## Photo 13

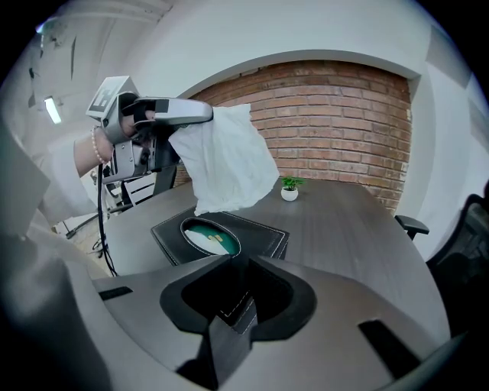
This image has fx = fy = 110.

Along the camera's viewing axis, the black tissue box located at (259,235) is 154 mm out.
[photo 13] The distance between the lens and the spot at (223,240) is 149 mm.
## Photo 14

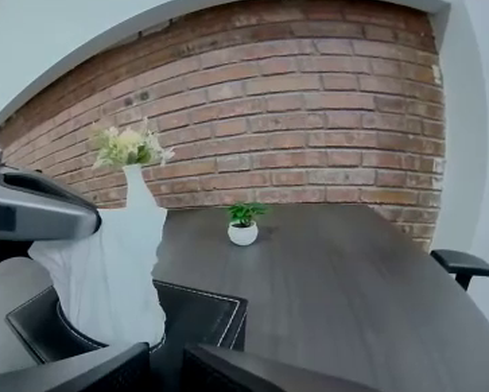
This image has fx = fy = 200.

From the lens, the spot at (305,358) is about 185 mm away.
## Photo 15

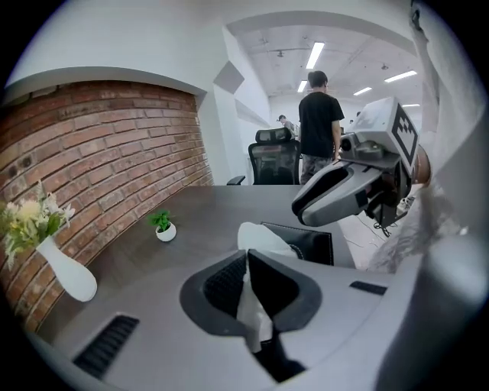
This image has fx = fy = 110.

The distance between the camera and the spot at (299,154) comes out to 1024 mm.
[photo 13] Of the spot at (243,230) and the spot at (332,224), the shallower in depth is the spot at (243,230).
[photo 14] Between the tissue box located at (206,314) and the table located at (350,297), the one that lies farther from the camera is the table.
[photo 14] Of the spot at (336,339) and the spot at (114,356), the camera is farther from the spot at (336,339).
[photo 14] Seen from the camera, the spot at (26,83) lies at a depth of 515 mm.
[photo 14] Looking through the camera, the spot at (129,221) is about 134 mm away.
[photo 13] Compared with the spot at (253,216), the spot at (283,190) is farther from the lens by 56 mm.
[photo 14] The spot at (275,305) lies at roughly 269 mm from the camera.
